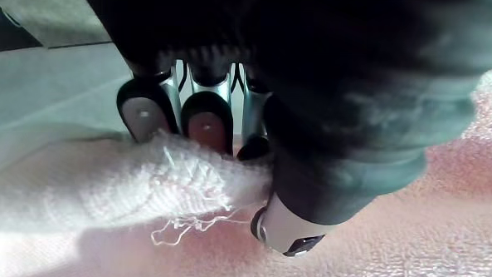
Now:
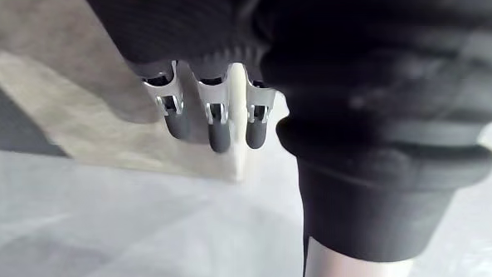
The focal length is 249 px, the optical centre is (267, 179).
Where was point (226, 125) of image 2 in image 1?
moved
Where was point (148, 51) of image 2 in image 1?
on the gripper
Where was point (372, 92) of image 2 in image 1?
on the gripper
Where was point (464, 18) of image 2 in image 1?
on the gripper
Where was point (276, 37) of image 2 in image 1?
on the gripper
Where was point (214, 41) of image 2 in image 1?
on the gripper
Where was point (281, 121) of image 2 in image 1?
on the gripper
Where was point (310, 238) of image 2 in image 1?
on the gripper
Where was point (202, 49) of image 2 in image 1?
on the gripper
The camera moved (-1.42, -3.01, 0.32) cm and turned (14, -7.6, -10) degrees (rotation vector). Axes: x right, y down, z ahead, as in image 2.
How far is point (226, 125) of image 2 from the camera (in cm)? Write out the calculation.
In image 1: it moved, so can't triangulate
Depth ≈ 12.7 cm
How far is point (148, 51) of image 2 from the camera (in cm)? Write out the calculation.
In image 1: it moves with the camera, so can't triangulate
Depth ≈ 7.4 cm
